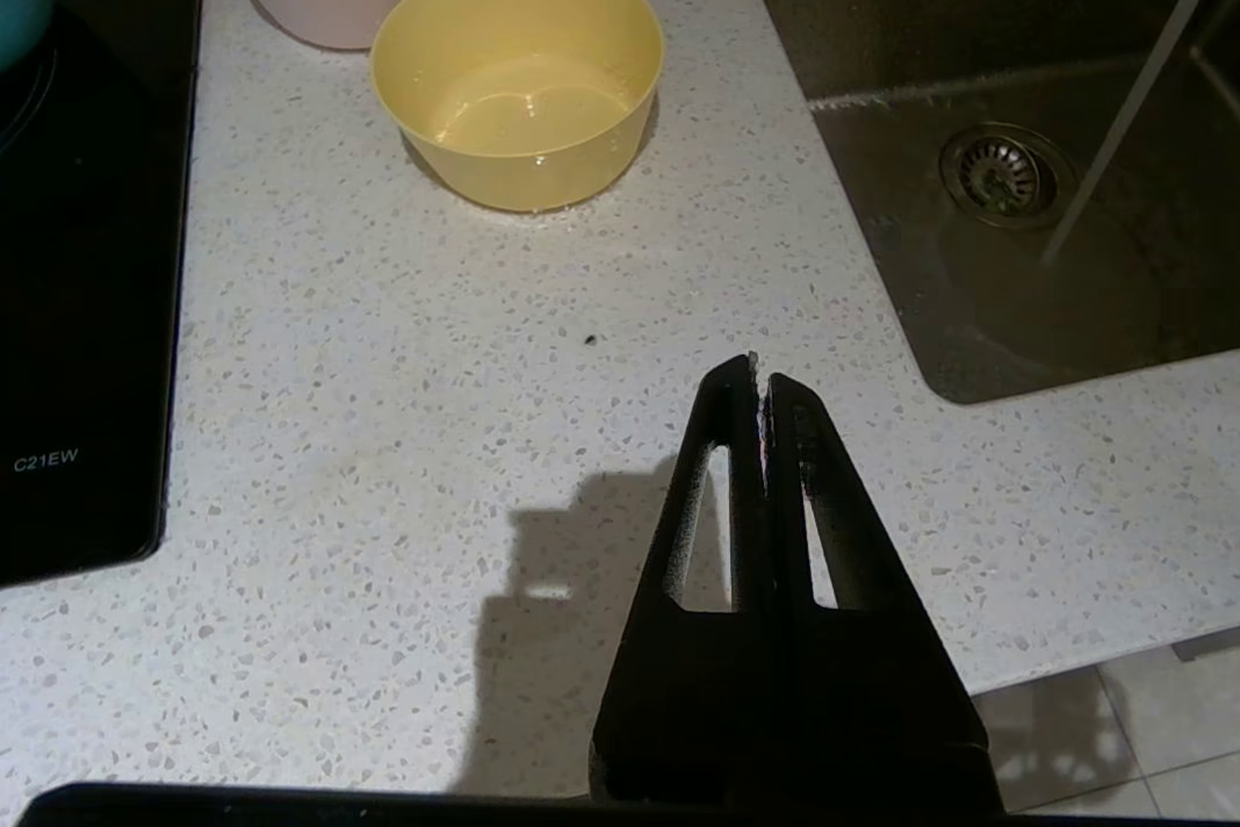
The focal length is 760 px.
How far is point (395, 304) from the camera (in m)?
0.30
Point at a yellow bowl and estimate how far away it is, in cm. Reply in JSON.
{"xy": [516, 70], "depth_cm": 34.9}
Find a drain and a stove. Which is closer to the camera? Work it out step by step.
Drain: at (1006, 169), depth: about 61.8 cm
Stove: at (60, 139), depth: about 32.5 cm
Depths: 32.5 < 61.8
Closer: stove
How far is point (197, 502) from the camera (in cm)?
26.8
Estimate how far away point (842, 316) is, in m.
0.31
